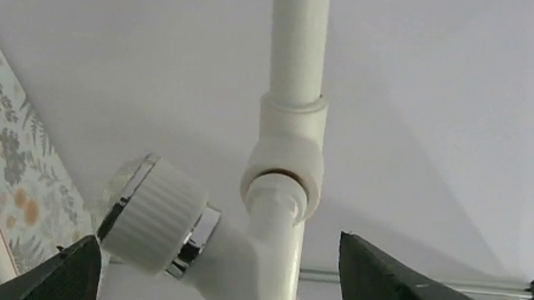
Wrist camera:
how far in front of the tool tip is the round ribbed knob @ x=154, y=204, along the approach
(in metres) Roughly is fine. 0.01
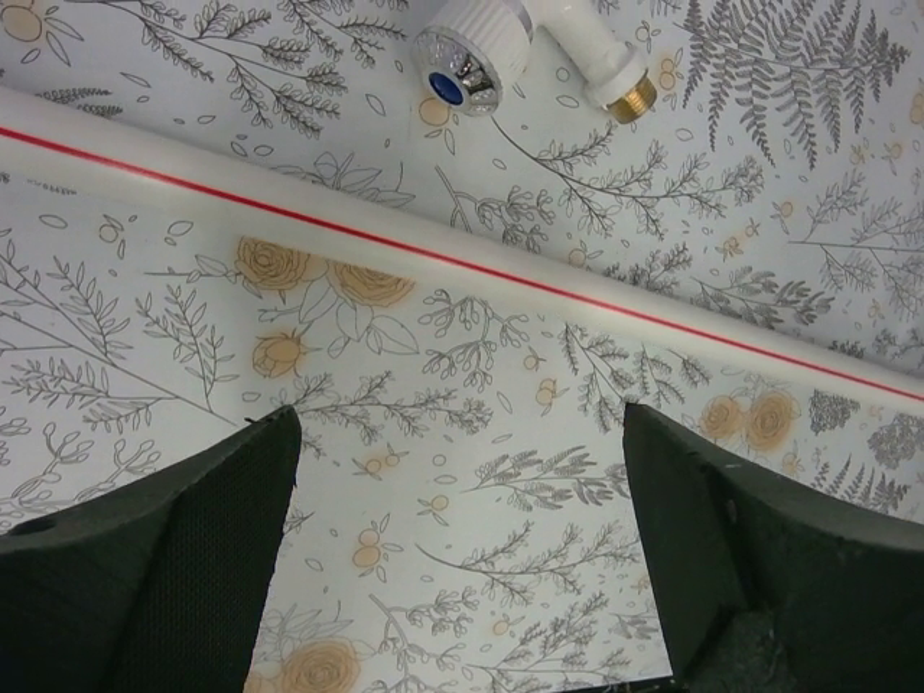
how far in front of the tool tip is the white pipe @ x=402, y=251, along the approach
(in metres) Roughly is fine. 0.09
